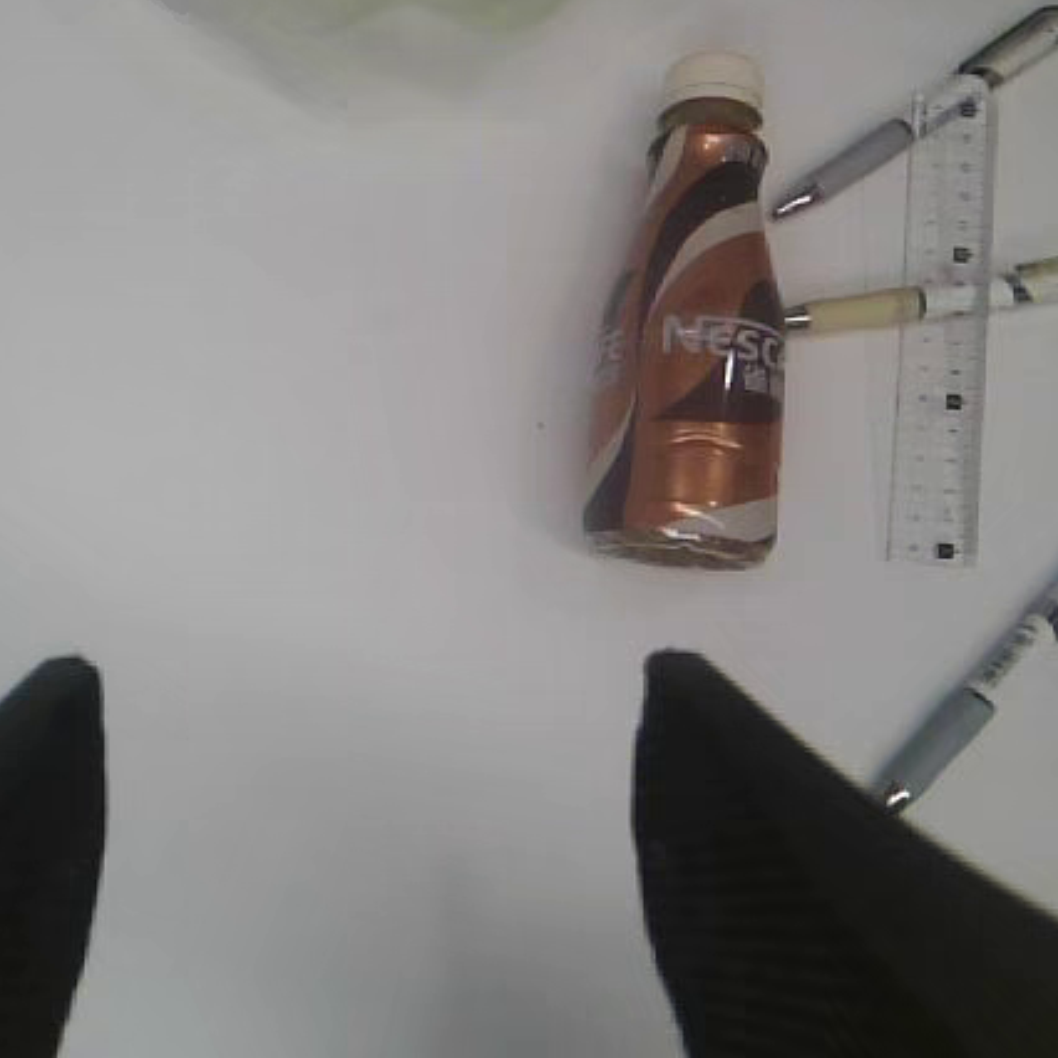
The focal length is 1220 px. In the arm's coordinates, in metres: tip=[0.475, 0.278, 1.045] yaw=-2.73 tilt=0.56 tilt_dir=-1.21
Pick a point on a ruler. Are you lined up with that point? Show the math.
Ruler: at (935, 480)
Where the gripper would land: (333, 685)
Gap right in the image ≈ 0.199 m
Gap up in the image ≈ 0.068 m
Image right, in the arm's axes = (cos(yaw), sin(yaw)) = (cos(-2.73), sin(-2.73)) = (-0.916, -0.400)
Image up, in the arm's axes = (-sin(yaw), cos(yaw)) = (0.400, -0.916)
Move = gap right × image right + gap up × image up = 0.199 × (-0.916, -0.400) + 0.068 × (0.400, -0.916) = (-0.155, -0.142) m
New position = tip + move = (0.475, 0.278) + (-0.155, -0.142) = (0.320, 0.136) m
Length of the move = √((-0.155)² + (-0.142)²) = 0.210 m
Lined up (within 0.02 m)? 0.210 ≥ 0.02, so no
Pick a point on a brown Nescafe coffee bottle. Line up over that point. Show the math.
Brown Nescafe coffee bottle: at (686, 425)
Where the gripper would land: (333, 685)
Gap right in the image ≈ 0.100 m
Gap up in the image ≈ 0.075 m
Image right, in the arm's axes = (cos(yaw), sin(yaw)) = (cos(-2.73), sin(-2.73)) = (-0.916, -0.400)
Image up, in the arm's axes = (-sin(yaw), cos(yaw)) = (0.400, -0.916)
Move = gap right × image right + gap up × image up = 0.100 × (-0.916, -0.400) + 0.075 × (0.400, -0.916) = (-0.062, -0.109) m
New position = tip + move = (0.475, 0.278) + (-0.062, -0.109) = (0.413, 0.169) m
Length of the move = √((-0.062)² + (-0.109)²) = 0.125 m
Lined up before moving (within 0.02 m)? 0.125 ≥ 0.02, so no
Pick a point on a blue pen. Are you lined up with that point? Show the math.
Blue pen: at (902, 778)
Where the gripper would land: (333, 685)
Gap right in the image ≈ 0.178 m
Gap up in the image ≈ -0.027 m
Image right, in the arm's axes = (cos(yaw), sin(yaw)) = (cos(-2.73), sin(-2.73)) = (-0.916, -0.400)
Image up, in the arm's axes = (-sin(yaw), cos(yaw)) = (0.400, -0.916)
Move = gap right × image right + gap up × image up = 0.178 × (-0.916, -0.400) + (-0.027) × (0.400, -0.916) = (-0.174, -0.046) m
New position = tip + move = (0.475, 0.278) + (-0.174, -0.046) = (0.301, 0.232) m
Length of the move = √((-0.174)² + (-0.046)²) = 0.180 m
Lined up (within 0.02 m)? 0.180 ≥ 0.02, so no
